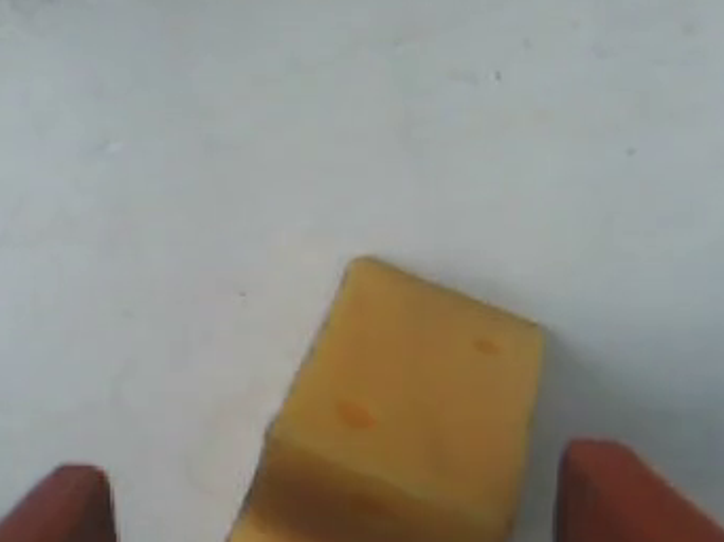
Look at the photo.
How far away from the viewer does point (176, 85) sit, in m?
0.175 meters
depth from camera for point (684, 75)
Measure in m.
0.166 meters
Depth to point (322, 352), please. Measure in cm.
14.9 centimeters
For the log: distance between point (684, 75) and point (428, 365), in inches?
2.5 inches
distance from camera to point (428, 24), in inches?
6.7 inches
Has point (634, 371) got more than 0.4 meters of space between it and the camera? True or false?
False
